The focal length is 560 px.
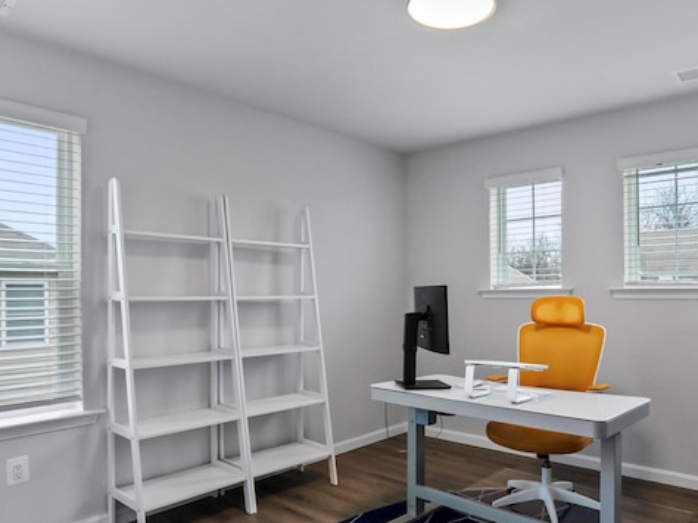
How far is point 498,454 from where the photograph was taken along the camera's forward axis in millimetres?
4033

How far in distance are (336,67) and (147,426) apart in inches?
84.9

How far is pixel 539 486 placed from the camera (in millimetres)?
2850

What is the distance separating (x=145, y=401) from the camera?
3.16m

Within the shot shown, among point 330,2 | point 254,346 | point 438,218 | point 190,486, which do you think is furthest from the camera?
point 438,218

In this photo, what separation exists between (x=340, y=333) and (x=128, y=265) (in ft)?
5.67

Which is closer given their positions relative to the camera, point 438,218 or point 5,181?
point 5,181

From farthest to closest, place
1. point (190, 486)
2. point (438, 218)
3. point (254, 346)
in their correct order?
point (438, 218)
point (254, 346)
point (190, 486)

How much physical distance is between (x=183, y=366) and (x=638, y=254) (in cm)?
298

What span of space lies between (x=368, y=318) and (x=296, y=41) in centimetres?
238

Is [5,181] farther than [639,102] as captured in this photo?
No

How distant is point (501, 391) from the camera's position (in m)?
2.69

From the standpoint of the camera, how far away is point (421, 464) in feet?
9.69

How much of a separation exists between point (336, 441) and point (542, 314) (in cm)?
193

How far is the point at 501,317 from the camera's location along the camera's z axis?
166 inches

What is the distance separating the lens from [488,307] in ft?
14.1

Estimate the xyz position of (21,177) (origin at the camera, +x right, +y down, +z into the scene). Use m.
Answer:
(-1.57, -0.40, 2.83)

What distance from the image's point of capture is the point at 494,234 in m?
4.33

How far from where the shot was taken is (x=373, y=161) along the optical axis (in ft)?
15.3

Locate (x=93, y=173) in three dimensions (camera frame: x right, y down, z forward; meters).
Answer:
(-1.33, -0.46, 3.04)

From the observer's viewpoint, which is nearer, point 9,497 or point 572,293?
point 9,497

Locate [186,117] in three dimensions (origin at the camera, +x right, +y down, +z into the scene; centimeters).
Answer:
(-96, -86, 343)

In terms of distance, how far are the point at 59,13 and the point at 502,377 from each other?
2820mm
